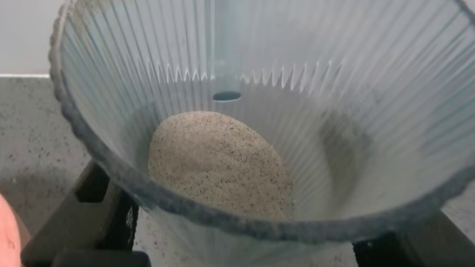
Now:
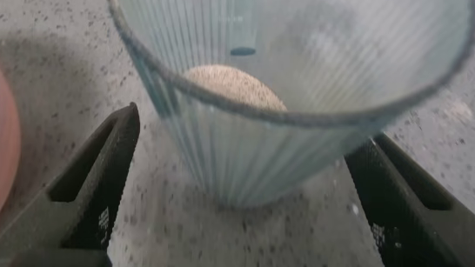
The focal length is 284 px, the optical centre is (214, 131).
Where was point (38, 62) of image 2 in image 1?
[45, 194]
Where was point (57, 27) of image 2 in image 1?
[58, 161]
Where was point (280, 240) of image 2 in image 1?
out of view
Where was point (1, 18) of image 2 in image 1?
[10, 158]
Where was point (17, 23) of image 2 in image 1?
[24, 161]
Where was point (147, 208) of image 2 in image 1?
out of view
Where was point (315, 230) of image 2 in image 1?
out of view
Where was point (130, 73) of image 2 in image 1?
hidden
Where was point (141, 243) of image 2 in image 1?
out of view
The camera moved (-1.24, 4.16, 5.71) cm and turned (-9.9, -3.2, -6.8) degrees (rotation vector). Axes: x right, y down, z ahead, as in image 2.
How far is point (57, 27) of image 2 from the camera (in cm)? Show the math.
Match in image 1: (58, 161)
Lens distortion: small
Corrected for the turn = (58, 161) rotated by (9.9, 3.2, 6.8) degrees = (78, 94)
Disparity in y = 94 − 27 = 67 px
Pixels from centre = 94 − 131 = -37 px
Depth = (focal length × move down − pixels from centre × move ahead) ÷ disparity = (284 × 4.16 − (-37) × 5.71) ÷ 67 = (1181.44 − (-211.27)) ÷ 67 = 1392.71 ÷ 67 = 20.8 cm
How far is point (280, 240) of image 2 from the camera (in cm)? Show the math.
Match in image 1: out of view, so can't triangulate
Estimated depth ≈ 13.9 cm
